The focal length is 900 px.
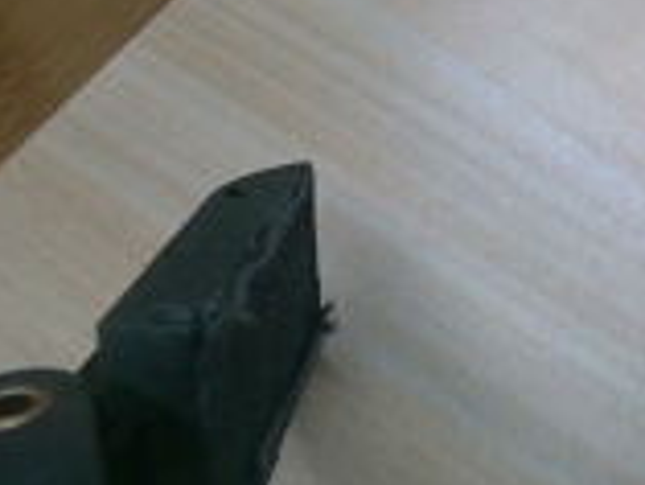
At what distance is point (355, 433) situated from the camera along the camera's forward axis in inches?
4.19

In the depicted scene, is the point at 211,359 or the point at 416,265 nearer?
the point at 211,359

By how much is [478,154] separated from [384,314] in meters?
0.025

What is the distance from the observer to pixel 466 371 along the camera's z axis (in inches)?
4.19

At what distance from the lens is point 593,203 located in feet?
0.366

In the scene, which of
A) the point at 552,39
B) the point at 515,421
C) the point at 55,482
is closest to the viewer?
the point at 55,482

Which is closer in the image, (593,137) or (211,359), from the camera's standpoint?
(211,359)

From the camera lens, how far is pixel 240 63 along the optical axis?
131mm

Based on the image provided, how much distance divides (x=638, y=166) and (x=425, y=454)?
0.150 ft

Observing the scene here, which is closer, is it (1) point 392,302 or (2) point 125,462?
(2) point 125,462

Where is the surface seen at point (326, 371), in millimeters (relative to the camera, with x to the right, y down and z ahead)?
(1, 15, 110)

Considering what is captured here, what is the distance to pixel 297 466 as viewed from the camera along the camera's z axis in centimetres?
10.6

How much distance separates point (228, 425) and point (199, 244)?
0.016 meters

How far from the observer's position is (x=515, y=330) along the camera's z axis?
0.107m

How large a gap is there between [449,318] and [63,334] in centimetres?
4.8

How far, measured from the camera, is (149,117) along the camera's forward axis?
0.428 ft

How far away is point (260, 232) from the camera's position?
0.266 ft

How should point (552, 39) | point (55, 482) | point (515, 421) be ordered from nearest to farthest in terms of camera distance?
point (55, 482) → point (515, 421) → point (552, 39)

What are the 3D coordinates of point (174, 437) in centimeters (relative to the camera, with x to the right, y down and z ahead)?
(-1.0, 1.4, 7.0)

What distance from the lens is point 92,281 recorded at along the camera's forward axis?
122 mm

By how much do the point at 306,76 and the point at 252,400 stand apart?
6.3 centimetres

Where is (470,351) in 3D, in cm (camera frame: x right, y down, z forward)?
(1.8, 1.3, 10.7)
